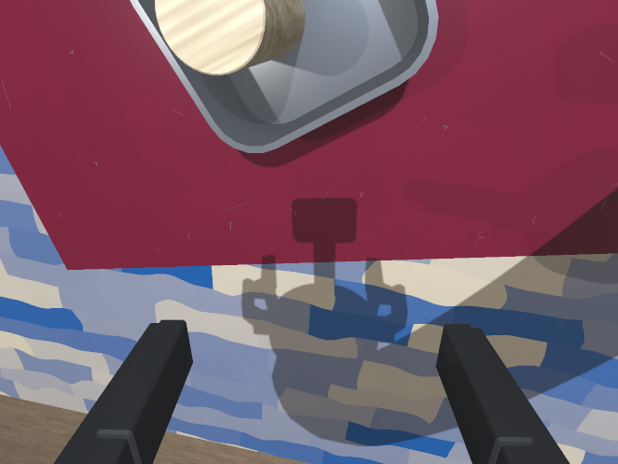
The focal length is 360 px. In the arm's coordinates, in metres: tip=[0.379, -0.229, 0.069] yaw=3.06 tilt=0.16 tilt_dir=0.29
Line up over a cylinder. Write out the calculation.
Cylinder: at (226, 14)
Where the gripper would land: (353, 150)
Gap right in the picture ≈ -0.044 m
Gap up in the picture ≈ 0.074 m
Picture right, in the arm's axes = (cos(yaw), sin(yaw)) = (cos(3.06), sin(3.06)) = (-0.997, 0.082)
Picture up, in the arm's axes = (-sin(yaw), cos(yaw)) = (-0.082, -0.997)
Move = gap right · picture right + gap up · picture up = -0.044 · (-0.997, 0.082) + 0.074 · (-0.082, -0.997) = (0.038, -0.077) m
New position = tip + move = (0.379, -0.229) + (0.038, -0.077) = (0.417, -0.306) m
Length of the move = √(0.038² + (-0.077)²) = 0.086 m
Already lined up (within 0.02 m)? 0.086 ≥ 0.02, so no
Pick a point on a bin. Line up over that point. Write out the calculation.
Bin: at (327, 55)
Where the gripper would land: (353, 150)
Gap right in the picture ≈ -0.018 m
Gap up in the picture ≈ 0.056 m
Picture right, in the arm's axes = (cos(yaw), sin(yaw)) = (cos(3.06), sin(3.06)) = (-0.997, 0.082)
Picture up, in the arm's axes = (-sin(yaw), cos(yaw)) = (-0.082, -0.997)
Move = gap right · picture right + gap up · picture up = -0.018 · (-0.997, 0.082) + 0.056 · (-0.082, -0.997) = (0.013, -0.057) m
New position = tip + move = (0.379, -0.229) + (0.013, -0.057) = (0.392, -0.286) m
Length of the move = √(0.013² + (-0.057)²) = 0.058 m
Already lined up (within 0.02 m)? 0.058 ≥ 0.02, so no
